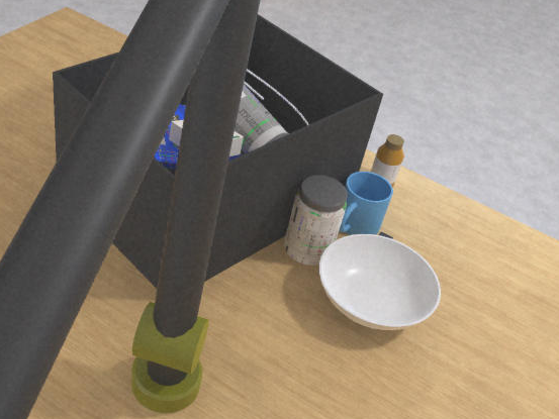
The distance between the lens and the bowl seen at (379,282) is 1.12 m.
The distance between the lens and the mug seen at (362,209) is 1.16 m.
The distance between the lens and the spot at (133,245) is 1.04 m.
The distance between the lens and the bottle seen at (389,159) is 1.26 m.
